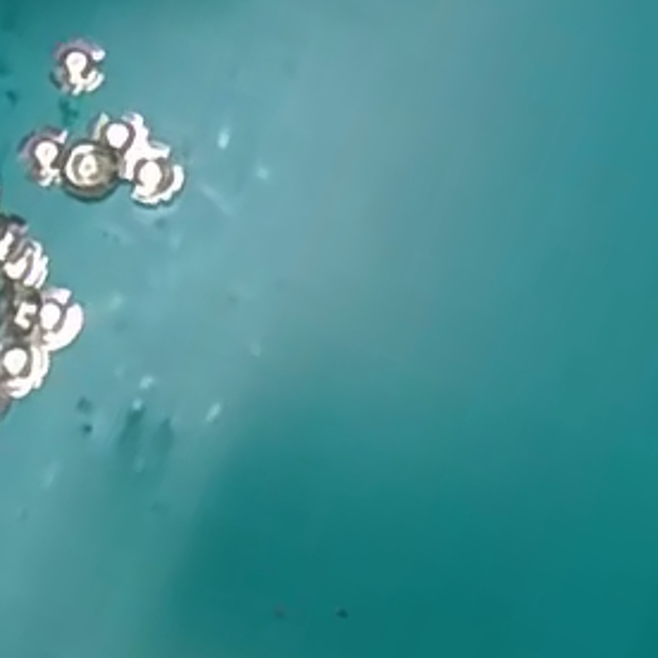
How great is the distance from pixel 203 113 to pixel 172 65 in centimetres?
1.3

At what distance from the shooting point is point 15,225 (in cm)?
23.2

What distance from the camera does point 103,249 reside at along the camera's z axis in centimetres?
23.3

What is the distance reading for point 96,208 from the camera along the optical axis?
0.765ft

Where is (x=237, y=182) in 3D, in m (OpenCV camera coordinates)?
(-0.016, -0.026, 0.237)

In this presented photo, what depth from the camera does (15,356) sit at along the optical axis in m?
0.23

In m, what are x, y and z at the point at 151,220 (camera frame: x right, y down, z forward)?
(-0.031, -0.019, 0.234)

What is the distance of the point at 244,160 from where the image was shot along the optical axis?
23.8 cm

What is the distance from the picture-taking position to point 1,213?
0.23 meters

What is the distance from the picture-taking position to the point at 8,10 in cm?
24.1

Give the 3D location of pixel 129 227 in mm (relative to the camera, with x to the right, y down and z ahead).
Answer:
(-35, -18, 234)

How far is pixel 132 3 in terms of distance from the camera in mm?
249

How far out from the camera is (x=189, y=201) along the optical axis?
0.771ft
